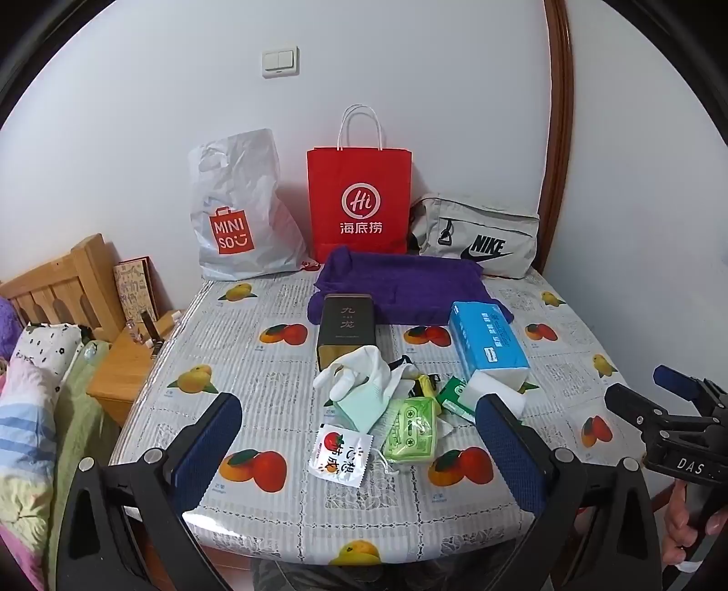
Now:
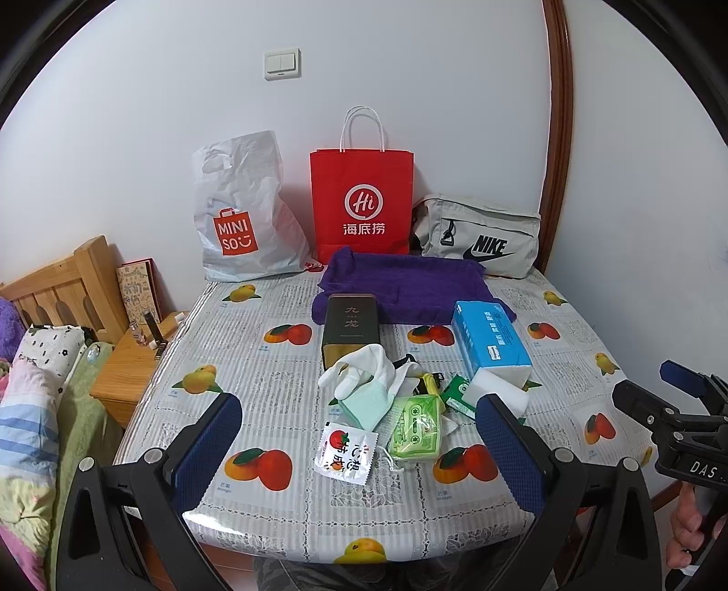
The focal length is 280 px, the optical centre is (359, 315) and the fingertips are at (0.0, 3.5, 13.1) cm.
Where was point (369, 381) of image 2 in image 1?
[364, 383]
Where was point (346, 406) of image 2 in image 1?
[341, 408]
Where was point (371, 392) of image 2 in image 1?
[366, 393]
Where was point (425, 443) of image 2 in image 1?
[420, 446]
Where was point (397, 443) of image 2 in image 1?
[392, 445]
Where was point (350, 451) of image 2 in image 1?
[345, 453]
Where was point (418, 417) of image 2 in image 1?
[413, 420]
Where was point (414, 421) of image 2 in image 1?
[409, 423]
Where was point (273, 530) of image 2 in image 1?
[267, 531]
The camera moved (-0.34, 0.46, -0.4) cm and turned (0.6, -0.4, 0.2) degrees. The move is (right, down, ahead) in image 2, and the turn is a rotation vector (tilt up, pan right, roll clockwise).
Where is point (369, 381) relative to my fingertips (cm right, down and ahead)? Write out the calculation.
Same point in image 1: (364, 383)
Lens distortion: small
Without the rotation = (364, 383) rotated by (-0.6, 0.4, -0.2) degrees = (366, 386)
Shift in y = 386 - 381 = 5 px, too small to triangulate
Depth ≈ 34.5 cm
Right of the camera = (x - centre x) * depth / focal length = (369 - 359) * 34.5 / 280 = 1.2 cm
Down from the camera = (y - centre y) * depth / focal length = (381 - 315) * 34.5 / 280 = 8.1 cm
Offset = (right, down, depth) - fingertips = (1.2, 8.1, 34.5) - (0.0, 3.5, 13.1) = (1.2, 4.6, 21.4) cm
Between the fingers? no
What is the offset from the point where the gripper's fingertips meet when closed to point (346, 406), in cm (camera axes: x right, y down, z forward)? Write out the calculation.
Same point in image 1: (341, 408)
Lens distortion: small
Without the rotation = (341, 408) rotated by (-0.6, 0.4, -0.2) degrees = (343, 411)
Shift in y = 411 - 406 = 5 px, too small to triangulate
Depth ≈ 34.1 cm
Right of the camera ≈ -1.7 cm
Down from the camera ≈ 11.5 cm
Offset = (right, down, depth) - fingertips = (-1.7, 11.5, 34.1) - (0.0, 3.5, 13.1) = (-1.7, 8.0, 21.0) cm
Between the fingers? no
